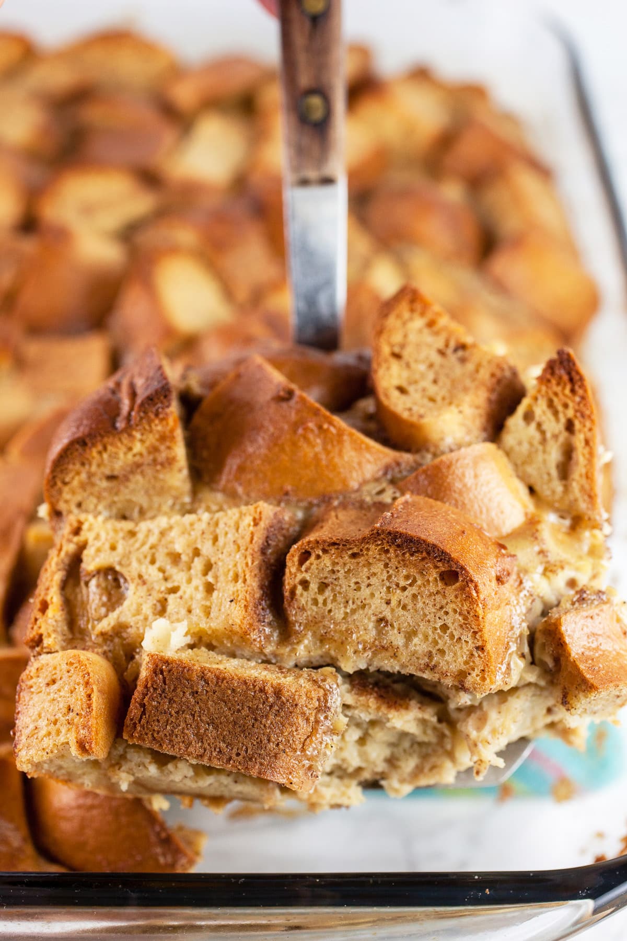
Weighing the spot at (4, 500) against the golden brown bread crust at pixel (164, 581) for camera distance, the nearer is the golden brown bread crust at pixel (164, 581).
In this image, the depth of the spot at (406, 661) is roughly 0.20m.
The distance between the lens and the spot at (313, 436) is 0.22m.
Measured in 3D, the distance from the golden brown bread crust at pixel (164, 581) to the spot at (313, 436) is 0.03m.
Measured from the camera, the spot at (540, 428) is 0.22m away.
